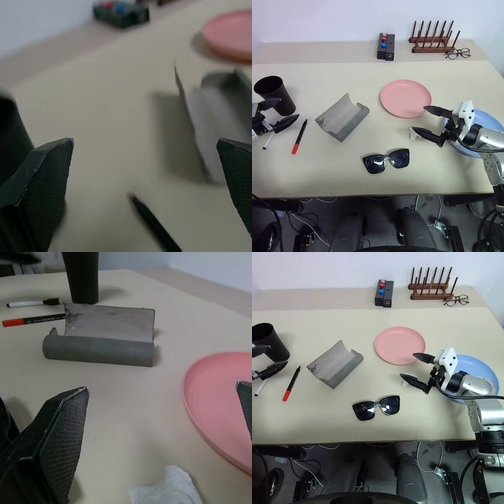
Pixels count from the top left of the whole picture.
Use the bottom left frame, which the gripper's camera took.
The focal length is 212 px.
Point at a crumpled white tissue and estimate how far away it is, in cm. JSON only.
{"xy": [168, 491], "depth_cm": 14.8}
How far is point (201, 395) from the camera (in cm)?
24.8
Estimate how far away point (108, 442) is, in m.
0.199
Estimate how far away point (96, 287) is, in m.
0.485
